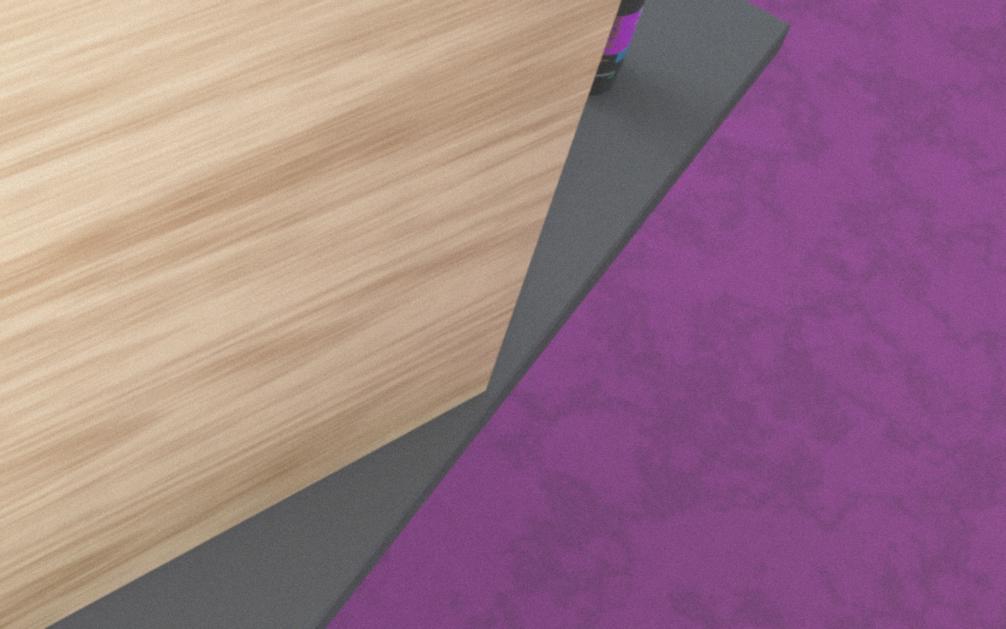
- Any idea how far the surface at column 703, row 360 is from the surface at column 110, row 496 in m? Use a full sentence.
- The real-world distance between the surface at column 703, row 360 and the surface at column 110, row 496 is approximately 1.15m.
- Depth of the surface at column 846, row 623 from the viewer in m? Use a full sentence.
- From the lens, the surface at column 846, row 623 is about 1.65m away.
- Can you tell how far the surface at column 110, row 496 is from the camera in m? Use a full sentence.
- Looking through the camera, the surface at column 110, row 496 is about 0.75m away.
- Can you tell if the surface at column 931, row 609 is more than 2m away from the camera?
- No
- Depth of the surface at column 615, row 52 from the viewer in m? Use a full sentence.
- The distance between the lens and the surface at column 615, row 52 is 1.10m.
